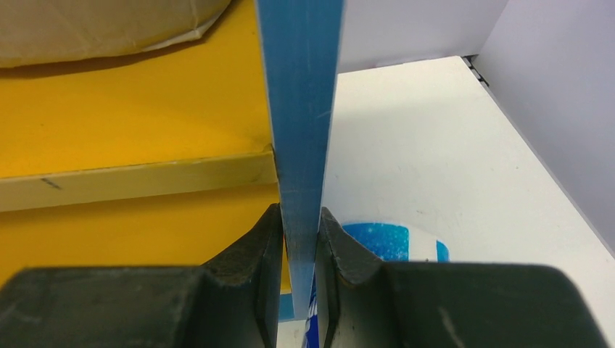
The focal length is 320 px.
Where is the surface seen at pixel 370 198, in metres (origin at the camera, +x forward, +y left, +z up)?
(0.366, -0.076, -0.029)

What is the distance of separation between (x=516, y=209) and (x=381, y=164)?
0.531 ft

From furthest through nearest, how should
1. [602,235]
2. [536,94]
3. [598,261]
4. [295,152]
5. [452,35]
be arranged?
[452,35] → [536,94] → [602,235] → [598,261] → [295,152]

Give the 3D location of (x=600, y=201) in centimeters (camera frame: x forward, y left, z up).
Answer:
(37.1, -35.3, -3.3)

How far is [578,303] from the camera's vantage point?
3.3cm

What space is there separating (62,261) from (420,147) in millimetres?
378

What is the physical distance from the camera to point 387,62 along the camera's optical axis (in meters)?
0.494

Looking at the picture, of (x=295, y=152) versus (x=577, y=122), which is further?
(x=577, y=122)

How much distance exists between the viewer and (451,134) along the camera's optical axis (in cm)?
41.9

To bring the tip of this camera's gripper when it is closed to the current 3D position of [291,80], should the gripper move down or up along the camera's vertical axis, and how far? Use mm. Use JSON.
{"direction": "up", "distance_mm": 35}

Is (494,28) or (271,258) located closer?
(271,258)

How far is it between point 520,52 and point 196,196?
48.5 centimetres

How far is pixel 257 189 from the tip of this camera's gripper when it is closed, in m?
0.062

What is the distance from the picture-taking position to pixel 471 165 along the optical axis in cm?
39.2

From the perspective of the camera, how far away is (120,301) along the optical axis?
1.24 inches

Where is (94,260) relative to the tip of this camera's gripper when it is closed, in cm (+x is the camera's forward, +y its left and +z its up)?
(3.7, 12.3, -3.4)

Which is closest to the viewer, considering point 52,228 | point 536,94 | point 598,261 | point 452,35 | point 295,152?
point 295,152

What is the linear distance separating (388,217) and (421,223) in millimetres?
37

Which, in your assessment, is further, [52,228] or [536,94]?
[536,94]

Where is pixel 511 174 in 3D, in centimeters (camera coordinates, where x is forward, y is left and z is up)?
(38.6, -25.5, -0.1)

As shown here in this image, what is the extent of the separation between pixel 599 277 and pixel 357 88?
0.353 metres

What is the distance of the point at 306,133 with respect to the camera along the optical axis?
0.226ft

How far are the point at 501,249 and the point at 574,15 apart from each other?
28.7cm

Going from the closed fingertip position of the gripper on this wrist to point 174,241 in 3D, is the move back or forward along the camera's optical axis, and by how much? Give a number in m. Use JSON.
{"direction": "forward", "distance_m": 0.041}

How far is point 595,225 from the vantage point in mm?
368

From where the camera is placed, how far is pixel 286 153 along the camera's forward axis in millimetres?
74

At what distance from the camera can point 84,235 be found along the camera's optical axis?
19.2 centimetres
